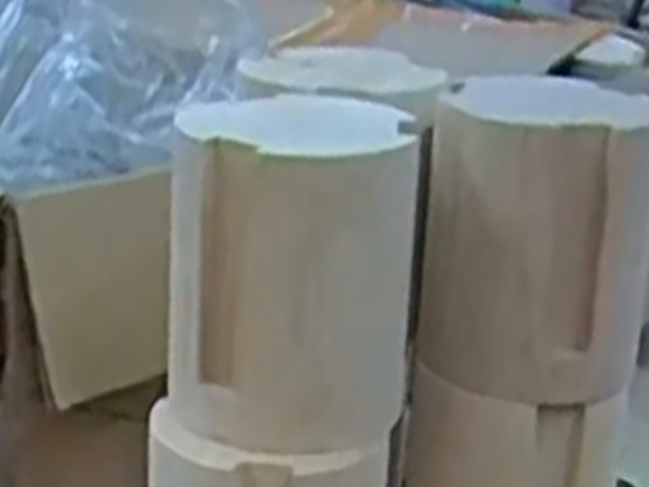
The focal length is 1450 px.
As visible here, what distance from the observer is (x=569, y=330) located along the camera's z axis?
500 millimetres

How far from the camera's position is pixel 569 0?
6.185 feet

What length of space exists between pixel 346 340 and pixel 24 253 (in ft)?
0.879

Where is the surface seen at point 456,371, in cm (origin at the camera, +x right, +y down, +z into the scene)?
(4.7, 4.5, 51.5)

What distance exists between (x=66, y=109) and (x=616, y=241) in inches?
14.46

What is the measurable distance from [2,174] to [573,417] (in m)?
0.362

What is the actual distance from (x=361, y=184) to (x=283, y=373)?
66mm

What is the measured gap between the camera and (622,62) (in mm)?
978

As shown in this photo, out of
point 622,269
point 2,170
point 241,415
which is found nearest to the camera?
point 241,415

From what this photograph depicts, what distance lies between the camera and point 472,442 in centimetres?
52.4

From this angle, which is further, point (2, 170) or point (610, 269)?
point (2, 170)

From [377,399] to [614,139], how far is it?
11.5cm

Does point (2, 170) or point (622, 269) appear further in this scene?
point (2, 170)

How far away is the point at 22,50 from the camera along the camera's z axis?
84.9 cm

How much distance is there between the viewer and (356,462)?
1.542ft

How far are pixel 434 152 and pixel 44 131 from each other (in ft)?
1.064

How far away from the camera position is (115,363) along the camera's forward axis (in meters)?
0.657

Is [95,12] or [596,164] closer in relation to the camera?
[596,164]

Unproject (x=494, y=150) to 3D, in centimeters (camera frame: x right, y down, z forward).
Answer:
(5.5, -3.0, 47.5)

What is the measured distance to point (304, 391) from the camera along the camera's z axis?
0.452 m

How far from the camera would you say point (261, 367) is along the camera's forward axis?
0.453 meters

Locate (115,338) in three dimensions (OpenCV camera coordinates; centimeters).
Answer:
(-9.5, 4.3, 65.6)

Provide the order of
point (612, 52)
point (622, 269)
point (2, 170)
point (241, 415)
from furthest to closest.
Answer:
point (612, 52) > point (2, 170) > point (622, 269) > point (241, 415)
